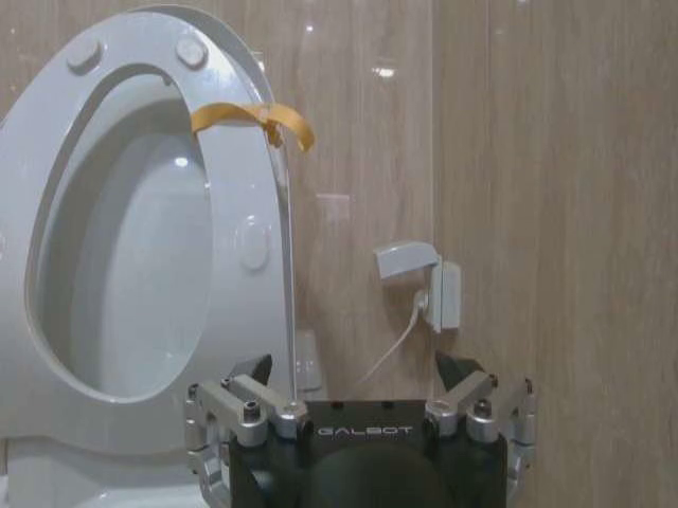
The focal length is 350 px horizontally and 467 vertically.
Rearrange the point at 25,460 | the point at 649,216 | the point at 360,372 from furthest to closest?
the point at 360,372 → the point at 25,460 → the point at 649,216

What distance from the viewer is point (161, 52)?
0.41m

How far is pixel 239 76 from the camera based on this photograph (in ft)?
1.36

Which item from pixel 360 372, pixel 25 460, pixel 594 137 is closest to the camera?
pixel 594 137

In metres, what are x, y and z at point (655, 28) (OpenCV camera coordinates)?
(0.241, -0.133, 0.264)

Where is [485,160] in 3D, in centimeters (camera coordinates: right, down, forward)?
(22.0, -11.3, 52.9)

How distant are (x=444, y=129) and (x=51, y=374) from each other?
682 millimetres

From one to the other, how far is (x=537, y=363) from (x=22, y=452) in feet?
1.97

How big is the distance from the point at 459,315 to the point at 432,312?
48 millimetres

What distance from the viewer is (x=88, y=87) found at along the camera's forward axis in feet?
1.33

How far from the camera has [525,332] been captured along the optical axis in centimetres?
43.3

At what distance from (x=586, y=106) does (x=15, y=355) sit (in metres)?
0.62

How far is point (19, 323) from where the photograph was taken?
36.0cm

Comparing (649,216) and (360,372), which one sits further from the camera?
(360,372)

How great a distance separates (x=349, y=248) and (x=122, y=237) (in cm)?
39.3

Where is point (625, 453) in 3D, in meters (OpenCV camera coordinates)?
(0.247, 0.130, 0.296)

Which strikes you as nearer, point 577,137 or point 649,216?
point 649,216

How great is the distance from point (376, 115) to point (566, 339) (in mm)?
476

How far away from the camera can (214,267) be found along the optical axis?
1.207 ft

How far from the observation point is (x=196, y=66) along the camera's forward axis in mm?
410

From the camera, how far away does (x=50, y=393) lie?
0.36m

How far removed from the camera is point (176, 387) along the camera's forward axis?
1.201 feet

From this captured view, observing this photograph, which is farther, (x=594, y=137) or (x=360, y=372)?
(x=360, y=372)
